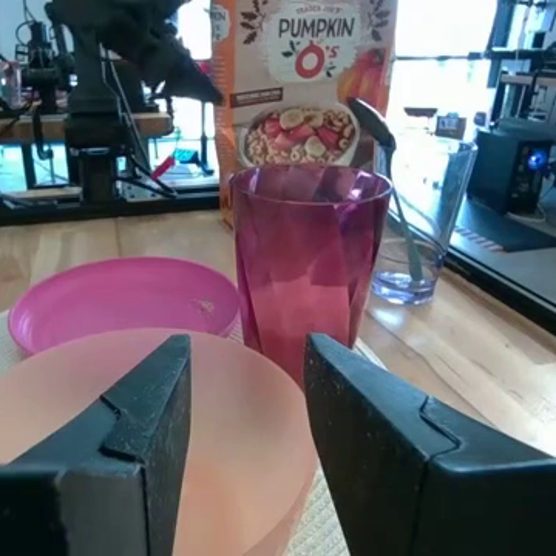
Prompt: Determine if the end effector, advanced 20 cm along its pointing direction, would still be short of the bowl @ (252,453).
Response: no

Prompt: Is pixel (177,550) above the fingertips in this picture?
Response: no

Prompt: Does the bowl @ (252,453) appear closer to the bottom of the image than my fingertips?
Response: yes

